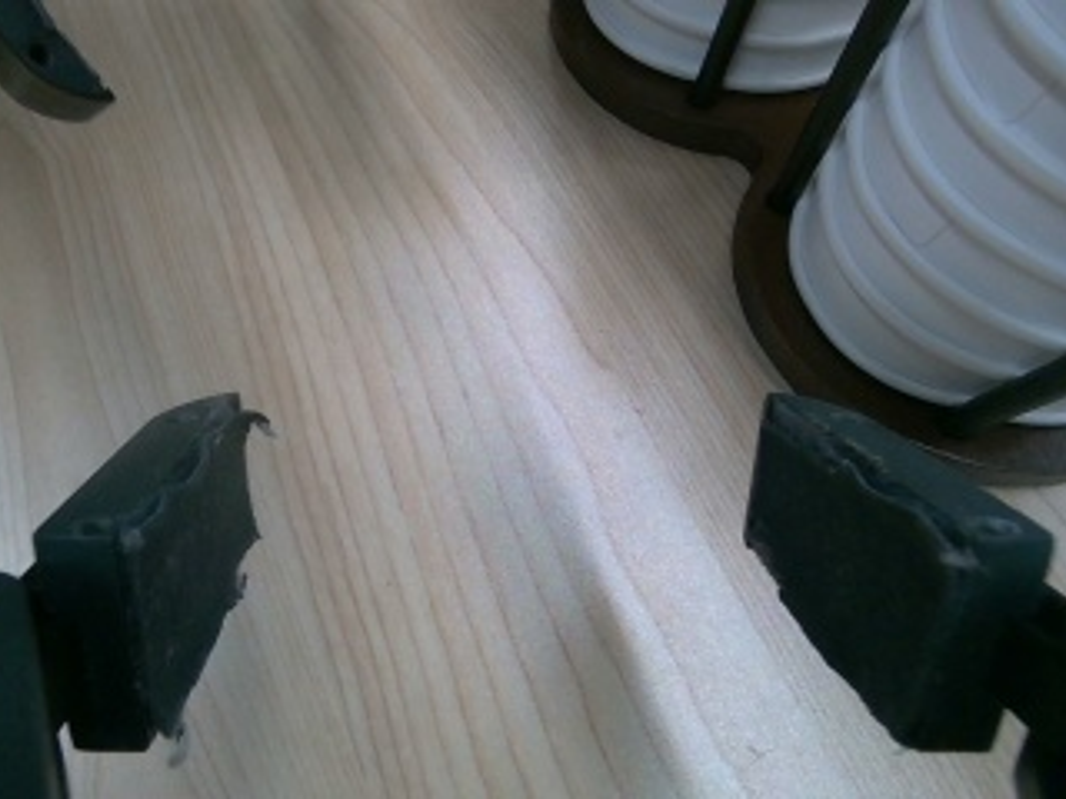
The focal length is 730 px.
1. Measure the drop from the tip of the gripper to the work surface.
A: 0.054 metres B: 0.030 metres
A
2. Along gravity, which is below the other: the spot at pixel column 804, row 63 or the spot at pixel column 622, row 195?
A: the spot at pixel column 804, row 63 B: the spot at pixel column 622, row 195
B
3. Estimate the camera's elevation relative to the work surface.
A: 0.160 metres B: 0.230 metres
A
